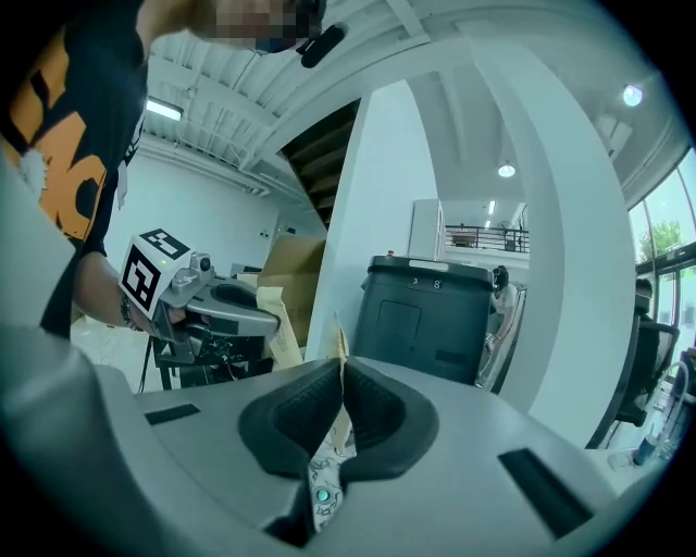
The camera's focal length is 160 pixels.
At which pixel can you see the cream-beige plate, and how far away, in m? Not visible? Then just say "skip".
skip
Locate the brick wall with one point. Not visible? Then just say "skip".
skip
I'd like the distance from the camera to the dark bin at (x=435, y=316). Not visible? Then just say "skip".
0.54 m
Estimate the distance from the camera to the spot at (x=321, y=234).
4.11 m
